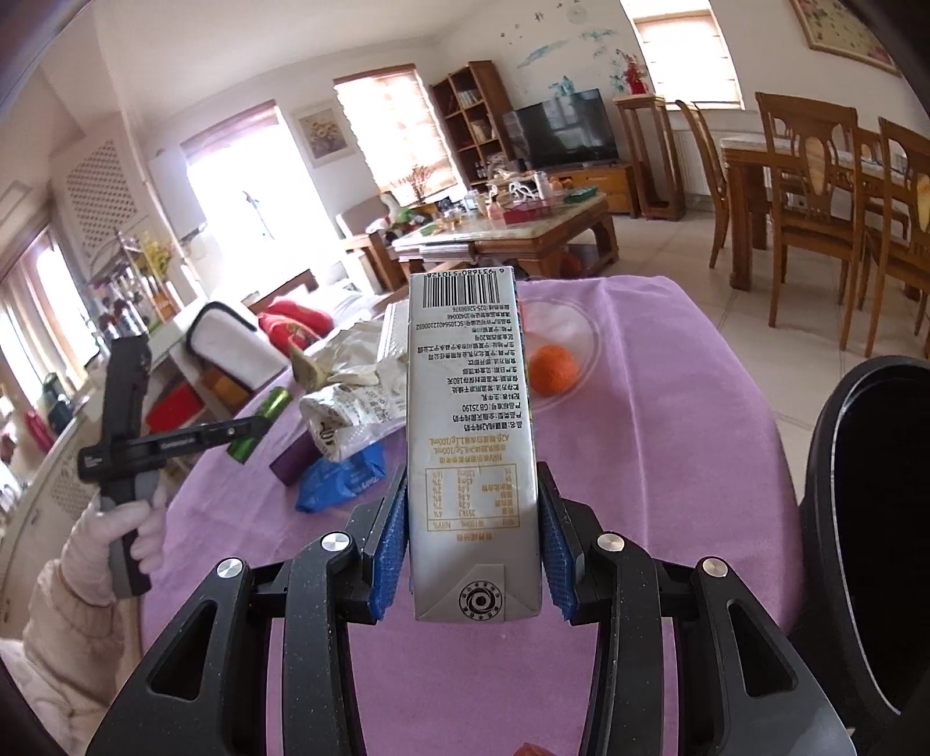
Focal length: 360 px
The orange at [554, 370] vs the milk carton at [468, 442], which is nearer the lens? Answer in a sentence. The orange at [554, 370] and the milk carton at [468, 442] differ in depth, and the closer of them is the milk carton.
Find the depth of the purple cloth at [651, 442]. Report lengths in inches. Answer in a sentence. The distance between the lens and the purple cloth at [651, 442] is 7.8 inches.
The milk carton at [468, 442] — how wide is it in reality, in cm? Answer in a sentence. The width of the milk carton at [468, 442] is 3.5 centimeters.
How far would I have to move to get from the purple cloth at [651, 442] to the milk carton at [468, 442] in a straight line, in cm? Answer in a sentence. The purple cloth at [651, 442] and the milk carton at [468, 442] sit about 15.2 centimeters from each other.
